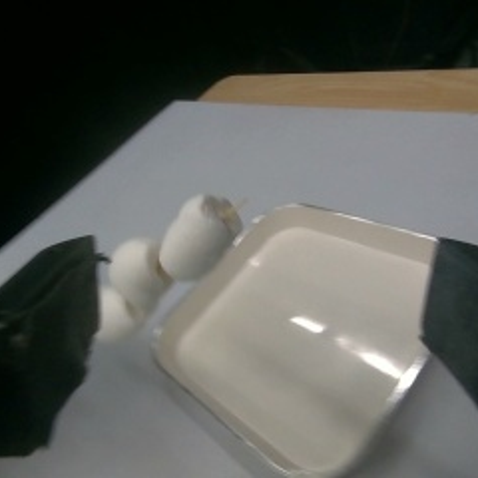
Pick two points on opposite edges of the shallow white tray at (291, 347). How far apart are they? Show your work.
Physical size ≈ 15.0 cm
Edge pixels: (230, 427), (402, 231)
Apparent size = √((402 − 230)² + (427 − 231)²) = 261 px
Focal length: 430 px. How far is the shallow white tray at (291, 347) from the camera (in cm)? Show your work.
Distance from the camera = focal length × physical size / apparent size = 430 × 15.0 / 261 = 24.7 cm
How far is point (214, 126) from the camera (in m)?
0.51
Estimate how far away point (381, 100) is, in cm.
43.4
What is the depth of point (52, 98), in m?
0.97
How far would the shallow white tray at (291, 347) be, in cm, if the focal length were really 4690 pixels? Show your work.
Distance from the camera = focal length × physical size / apparent size = 4690 × 15.0 / 261 = 269.5 cm
